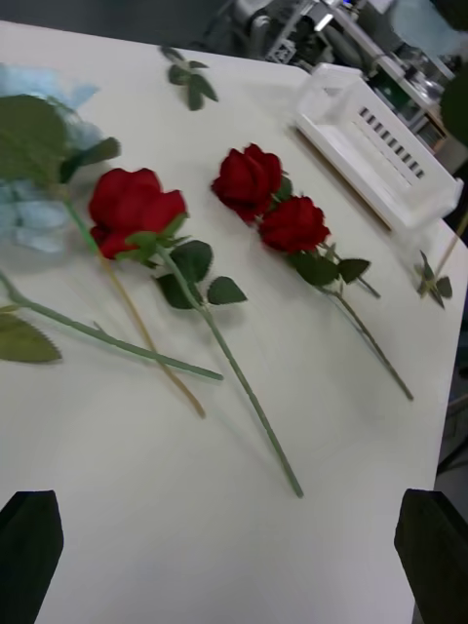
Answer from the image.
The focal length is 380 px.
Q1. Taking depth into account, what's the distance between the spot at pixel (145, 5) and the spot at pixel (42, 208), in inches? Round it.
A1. 126 inches.

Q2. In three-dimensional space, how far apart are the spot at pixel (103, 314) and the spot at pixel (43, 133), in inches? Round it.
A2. 5 inches.

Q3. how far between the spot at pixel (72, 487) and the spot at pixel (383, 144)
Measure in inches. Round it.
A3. 38 inches.

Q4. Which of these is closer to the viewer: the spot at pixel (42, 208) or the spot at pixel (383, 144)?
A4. The spot at pixel (42, 208).

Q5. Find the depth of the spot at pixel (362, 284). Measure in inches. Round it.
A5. 23 inches.

